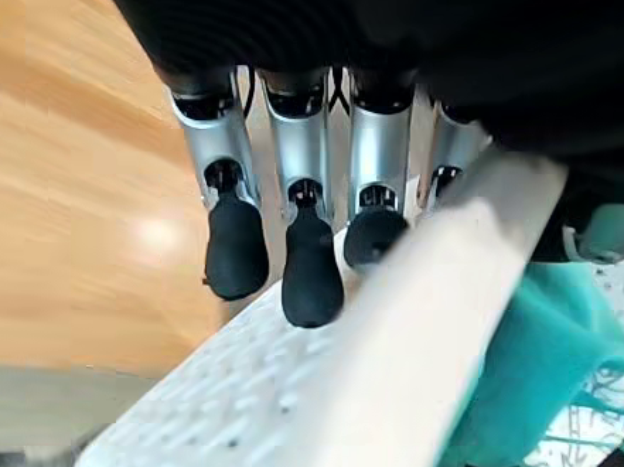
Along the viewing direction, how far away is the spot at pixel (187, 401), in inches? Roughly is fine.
Looks like 5 inches.
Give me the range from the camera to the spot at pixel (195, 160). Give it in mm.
118 millimeters from the camera.
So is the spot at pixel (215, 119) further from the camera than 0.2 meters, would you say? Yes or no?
no
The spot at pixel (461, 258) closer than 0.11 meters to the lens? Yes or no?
yes
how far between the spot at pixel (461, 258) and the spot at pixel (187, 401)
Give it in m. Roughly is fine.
Somewhere around 0.10 meters.
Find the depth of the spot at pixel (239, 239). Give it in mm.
About 110 millimeters.
